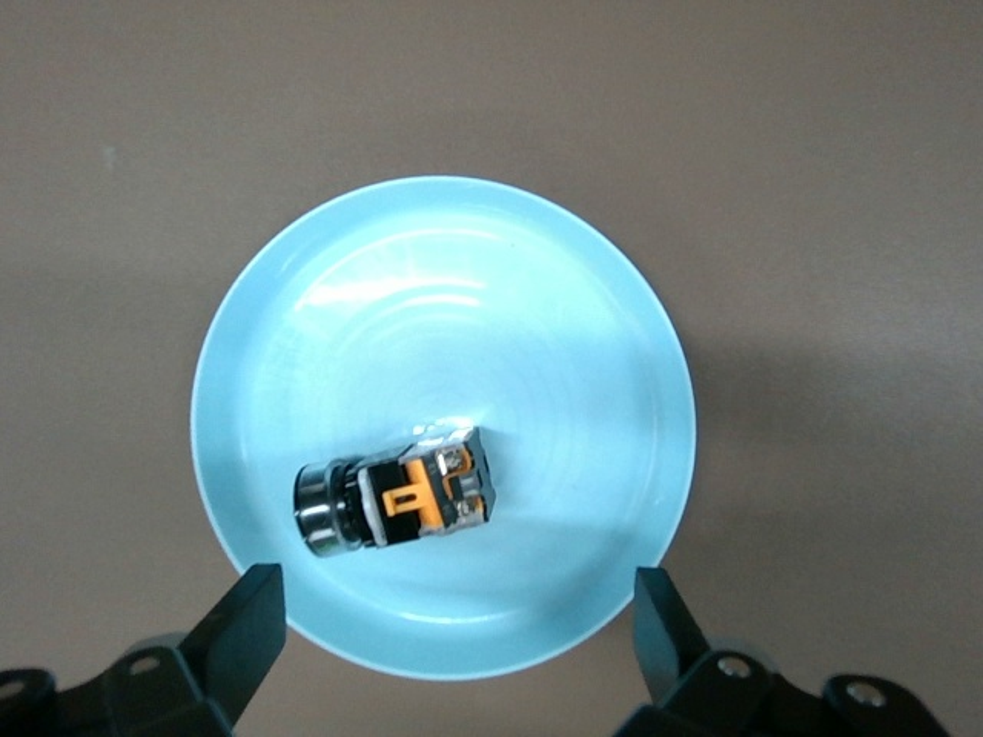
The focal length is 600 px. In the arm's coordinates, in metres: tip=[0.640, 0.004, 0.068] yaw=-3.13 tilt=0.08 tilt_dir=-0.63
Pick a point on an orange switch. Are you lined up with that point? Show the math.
Orange switch: at (404, 496)
Spot straight below the gripper: (481, 527)
Gap right in the image ≈ -0.024 m
Gap up in the image ≈ 0.018 m
Image right, in the arm's axes = (cos(yaw), sin(yaw)) = (cos(-3.13), sin(-3.13)) = (-1.000, -0.012)
Image up, in the arm's axes = (-sin(yaw), cos(yaw)) = (0.012, -1.000)
Move = gap right × image right + gap up × image up = -0.024 × (-1.000, -0.012) + 0.018 × (0.012, -1.000) = (0.024, -0.018) m
Target = tip + move = (0.640, 0.004) + (0.024, -0.018) = (0.664, -0.014) m
Distance to move = √(0.024² + (-0.018)²) = 0.030 m
Lined up (within 0.02 m)? 0.030 ≥ 0.02, so no
